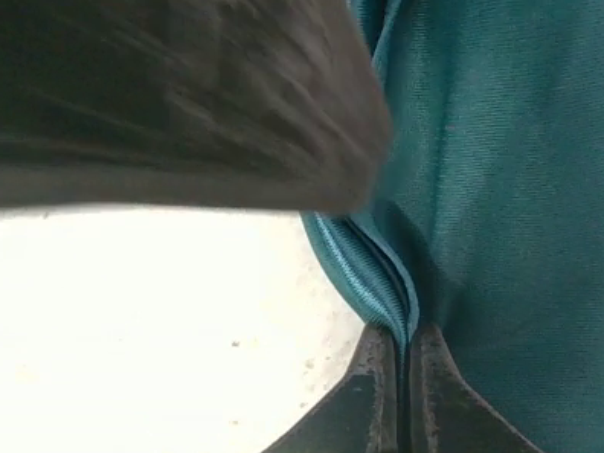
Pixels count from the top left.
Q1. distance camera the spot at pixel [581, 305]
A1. About 13.9 centimeters

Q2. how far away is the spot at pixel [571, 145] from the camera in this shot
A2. About 13.8 centimeters

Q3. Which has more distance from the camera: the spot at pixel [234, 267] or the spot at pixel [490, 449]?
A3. The spot at pixel [234, 267]

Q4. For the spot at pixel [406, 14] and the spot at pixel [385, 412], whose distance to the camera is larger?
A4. The spot at pixel [406, 14]

